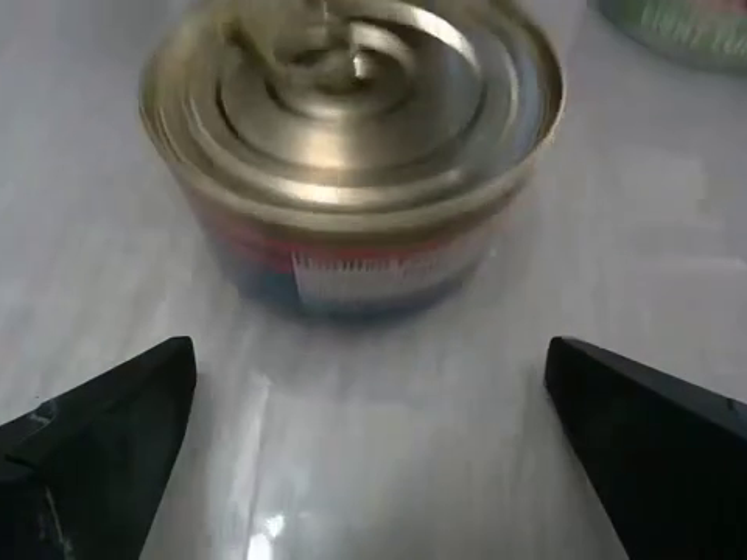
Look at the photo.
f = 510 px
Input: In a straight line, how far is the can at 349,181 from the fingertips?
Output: About 0.041 metres from the can at 349,181.
